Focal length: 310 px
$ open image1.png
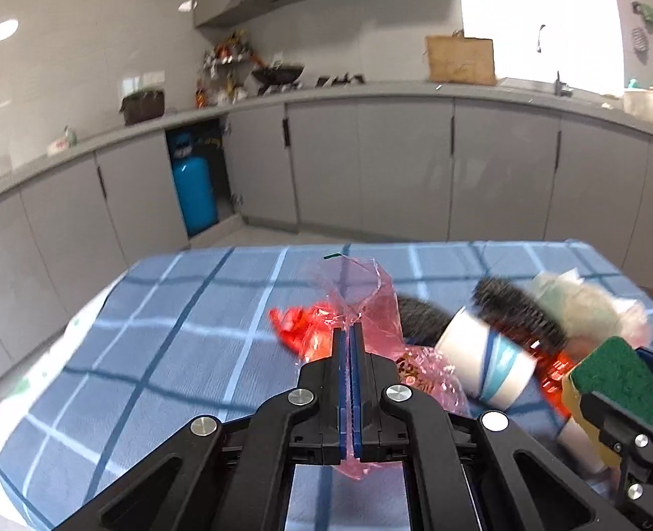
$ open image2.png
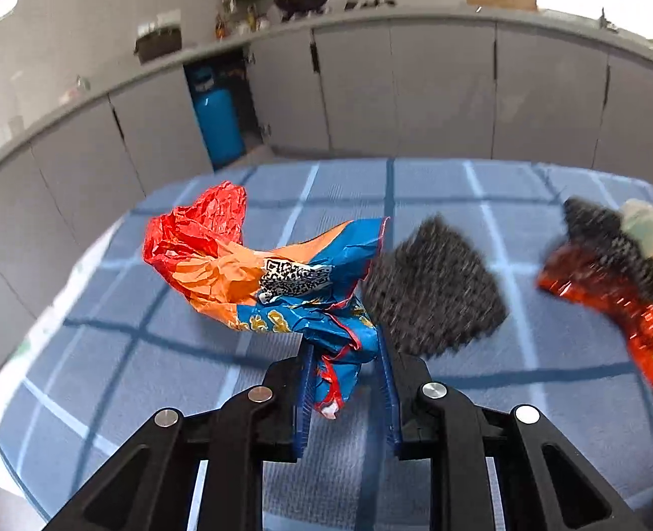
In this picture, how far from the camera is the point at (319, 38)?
Roughly 115 centimetres.
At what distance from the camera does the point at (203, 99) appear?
Roughly 144 centimetres from the viewpoint.
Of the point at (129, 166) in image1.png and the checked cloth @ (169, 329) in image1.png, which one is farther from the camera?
Looks like the point at (129, 166) in image1.png.
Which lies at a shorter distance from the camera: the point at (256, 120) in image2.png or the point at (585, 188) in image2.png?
It looks like the point at (585, 188) in image2.png is nearer.
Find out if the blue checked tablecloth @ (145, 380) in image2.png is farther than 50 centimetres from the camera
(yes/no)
No.
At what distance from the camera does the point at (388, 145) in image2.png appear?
Maybe 134 centimetres.
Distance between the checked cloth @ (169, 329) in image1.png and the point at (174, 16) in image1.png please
Roughly 233 centimetres in a straight line.
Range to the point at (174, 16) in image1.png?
I'd say 148 centimetres.
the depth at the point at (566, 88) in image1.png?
Its depth is about 101 centimetres.
